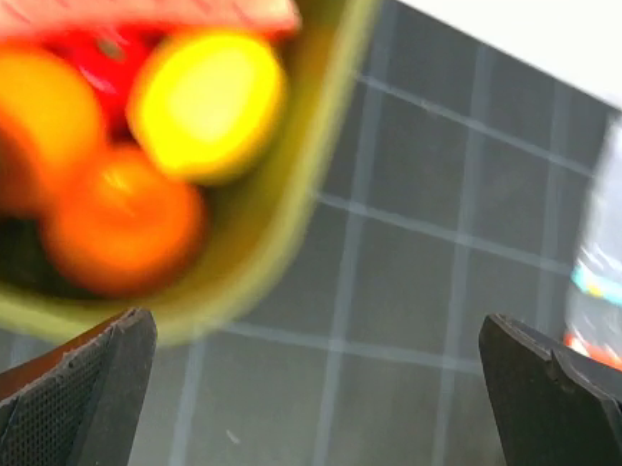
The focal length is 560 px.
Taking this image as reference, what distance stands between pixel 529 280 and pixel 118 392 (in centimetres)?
46.2

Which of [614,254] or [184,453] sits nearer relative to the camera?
[184,453]

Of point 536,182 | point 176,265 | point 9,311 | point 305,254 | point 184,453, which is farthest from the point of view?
point 536,182

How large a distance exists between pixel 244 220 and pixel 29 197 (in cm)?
9.4

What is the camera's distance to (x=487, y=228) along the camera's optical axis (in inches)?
19.73

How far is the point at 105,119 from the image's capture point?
0.905ft

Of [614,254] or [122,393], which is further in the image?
[614,254]

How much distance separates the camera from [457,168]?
1.623ft

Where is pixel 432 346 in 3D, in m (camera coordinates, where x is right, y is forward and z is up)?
(0.100, 0.459, -0.094)

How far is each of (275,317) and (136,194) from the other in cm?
15.5

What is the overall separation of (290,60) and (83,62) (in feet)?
0.337

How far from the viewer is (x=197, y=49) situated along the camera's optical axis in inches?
10.70

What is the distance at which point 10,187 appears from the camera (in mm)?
240

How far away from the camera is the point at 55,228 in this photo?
0.902 feet

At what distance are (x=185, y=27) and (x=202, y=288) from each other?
12.6 cm

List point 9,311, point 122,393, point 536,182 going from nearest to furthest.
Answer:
point 122,393 → point 9,311 → point 536,182

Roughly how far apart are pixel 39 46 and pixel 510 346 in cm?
23.1

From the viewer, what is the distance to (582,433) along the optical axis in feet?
0.294

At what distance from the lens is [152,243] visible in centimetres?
28.5

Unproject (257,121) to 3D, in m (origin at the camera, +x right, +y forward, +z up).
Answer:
(-0.026, 0.282, 0.055)

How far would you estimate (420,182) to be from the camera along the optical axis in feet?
1.558

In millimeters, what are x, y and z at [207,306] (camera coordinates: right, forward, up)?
(-40, 215, -28)

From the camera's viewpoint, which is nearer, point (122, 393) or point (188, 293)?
point (122, 393)
